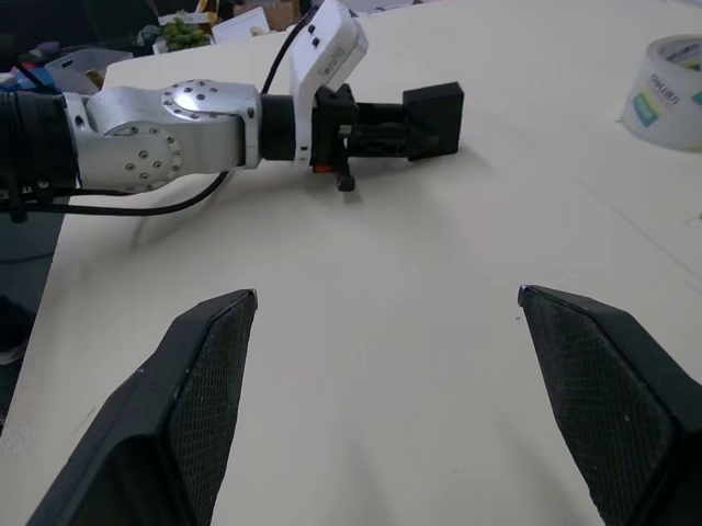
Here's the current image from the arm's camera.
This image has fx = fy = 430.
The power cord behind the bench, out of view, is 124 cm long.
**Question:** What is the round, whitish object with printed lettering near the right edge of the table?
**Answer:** It looks like a roll of tape.

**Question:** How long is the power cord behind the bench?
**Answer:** 124 cm

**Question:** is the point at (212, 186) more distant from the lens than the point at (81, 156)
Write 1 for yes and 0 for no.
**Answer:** 1

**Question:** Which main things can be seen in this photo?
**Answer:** A robot arm, black gripper fingers, a tape roll, a white table, cables and background clutter

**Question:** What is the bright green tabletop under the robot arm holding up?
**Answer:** The tabletop is white, not green.

